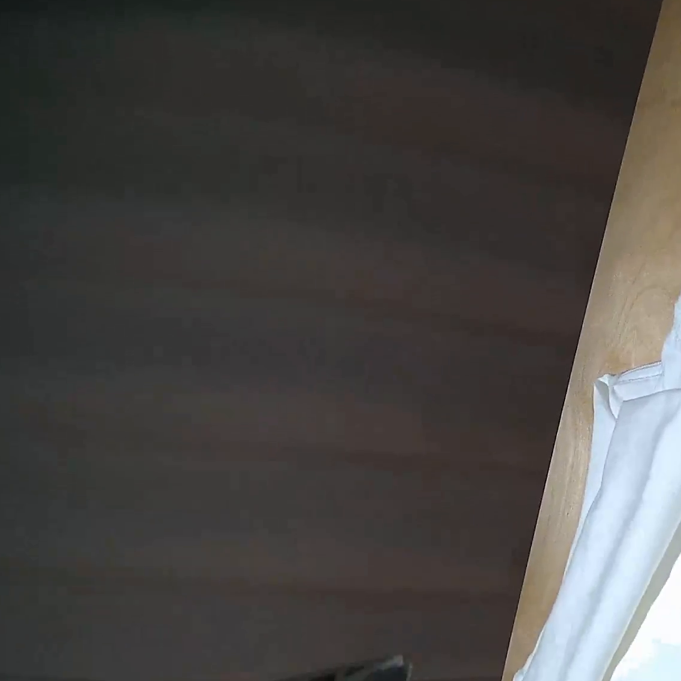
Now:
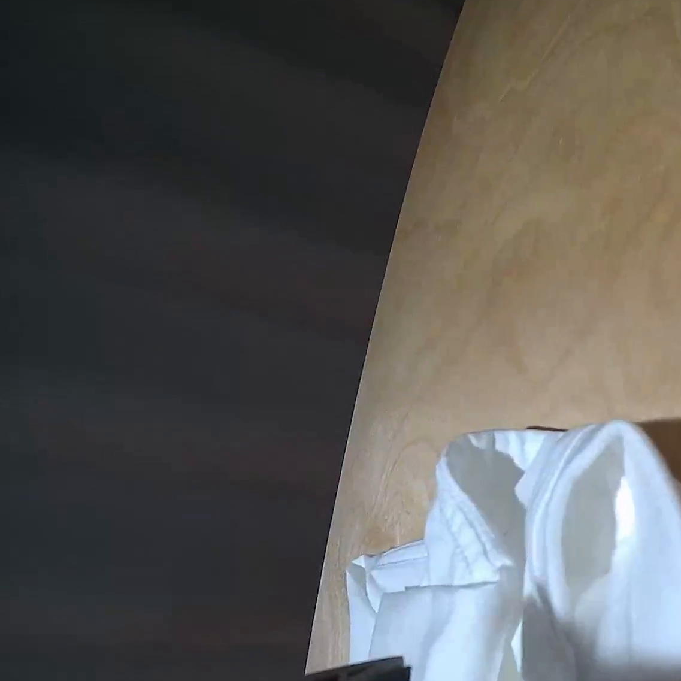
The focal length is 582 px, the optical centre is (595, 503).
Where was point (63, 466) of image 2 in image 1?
[338, 304]
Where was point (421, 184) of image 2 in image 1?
[660, 60]
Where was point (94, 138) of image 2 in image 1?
[340, 11]
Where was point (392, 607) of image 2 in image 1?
[630, 410]
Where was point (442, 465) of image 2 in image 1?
[679, 303]
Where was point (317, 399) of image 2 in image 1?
[548, 245]
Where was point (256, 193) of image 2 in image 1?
[492, 51]
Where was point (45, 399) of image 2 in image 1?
[319, 247]
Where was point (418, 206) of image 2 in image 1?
[657, 81]
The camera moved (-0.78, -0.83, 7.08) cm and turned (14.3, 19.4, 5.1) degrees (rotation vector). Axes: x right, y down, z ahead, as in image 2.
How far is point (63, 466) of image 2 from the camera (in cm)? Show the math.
Same point in image 1: (338, 304)
Lens distortion: too large to triangulate
Depth ≈ 55.8 cm
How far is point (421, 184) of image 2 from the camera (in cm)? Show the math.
Same point in image 1: (660, 60)
Lens distortion: too large to triangulate
Depth ≈ 27.3 cm
